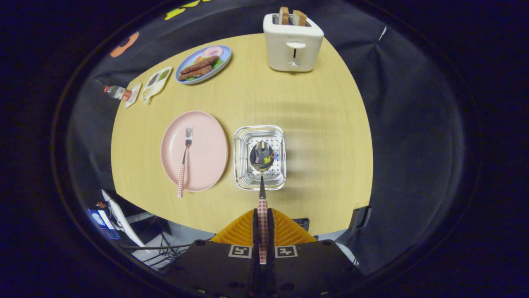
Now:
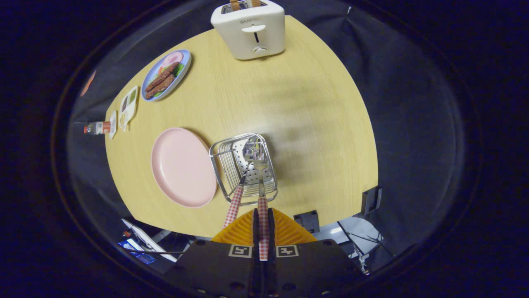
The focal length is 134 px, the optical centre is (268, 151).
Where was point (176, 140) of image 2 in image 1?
[196, 123]
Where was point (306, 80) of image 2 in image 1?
[325, 100]
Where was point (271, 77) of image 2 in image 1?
[297, 91]
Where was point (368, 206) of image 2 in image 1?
[356, 223]
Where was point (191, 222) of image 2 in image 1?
[179, 208]
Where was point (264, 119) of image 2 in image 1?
[282, 125]
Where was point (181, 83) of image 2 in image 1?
[216, 75]
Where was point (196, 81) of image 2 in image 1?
[231, 78]
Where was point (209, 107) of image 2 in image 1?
[237, 104]
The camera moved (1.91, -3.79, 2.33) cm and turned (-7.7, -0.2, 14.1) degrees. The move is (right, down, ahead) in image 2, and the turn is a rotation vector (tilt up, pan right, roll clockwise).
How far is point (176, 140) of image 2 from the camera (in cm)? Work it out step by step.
Match in image 1: (196, 123)
Lens distortion: too large to triangulate
Depth by eye ≈ 25.9 cm
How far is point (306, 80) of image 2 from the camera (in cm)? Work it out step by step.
Match in image 1: (325, 100)
Lens distortion: too large to triangulate
Depth by eye ≈ 23.9 cm
